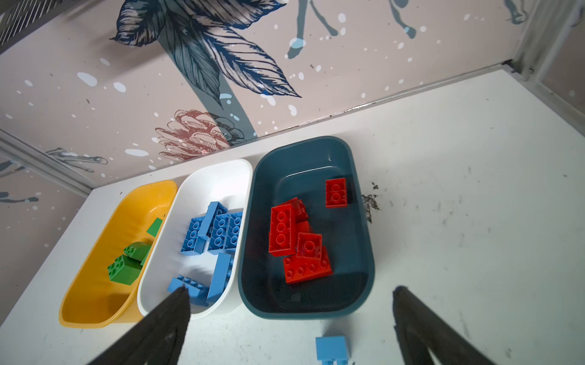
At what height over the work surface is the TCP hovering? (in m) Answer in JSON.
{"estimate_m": 0.202}
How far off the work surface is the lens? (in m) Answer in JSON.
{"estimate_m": 0.301}
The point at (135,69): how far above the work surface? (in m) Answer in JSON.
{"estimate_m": 0.213}
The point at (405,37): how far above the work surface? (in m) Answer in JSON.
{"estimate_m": 0.087}
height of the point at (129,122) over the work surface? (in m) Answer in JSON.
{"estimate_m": 0.126}
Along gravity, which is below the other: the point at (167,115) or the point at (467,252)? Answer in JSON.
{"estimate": "point at (467,252)"}
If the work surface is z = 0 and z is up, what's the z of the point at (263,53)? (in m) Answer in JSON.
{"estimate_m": 0.148}
